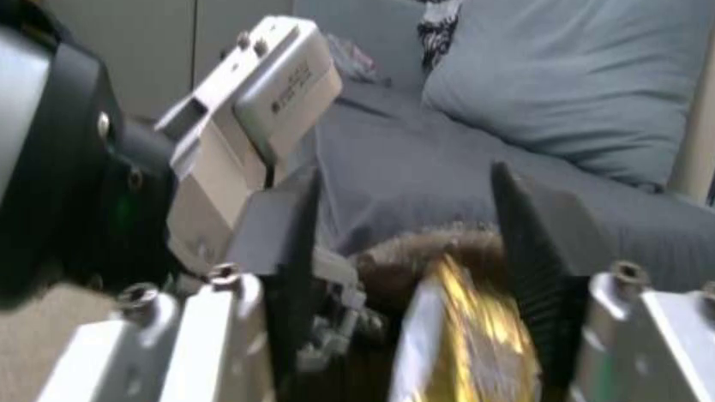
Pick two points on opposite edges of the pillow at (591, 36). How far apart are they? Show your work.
Actual size ≈ 59.4 cm
Edge pixels: (466, 1), (702, 68)
Apparent size = sqrt((702 - 466)^2 + (68 - 1)^2) = 245 px
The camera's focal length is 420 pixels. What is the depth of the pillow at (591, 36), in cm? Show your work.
Depth = focal length * actual size / apparent size = 420 * 59.4 / 245 = 101.8 cm
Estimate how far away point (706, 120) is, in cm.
88.3
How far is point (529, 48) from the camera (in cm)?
103.0
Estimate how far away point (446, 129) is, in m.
0.952
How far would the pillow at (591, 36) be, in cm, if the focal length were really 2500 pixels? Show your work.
Depth = focal length * actual size / apparent size = 2500 * 59.4 / 245 = 606.1 cm
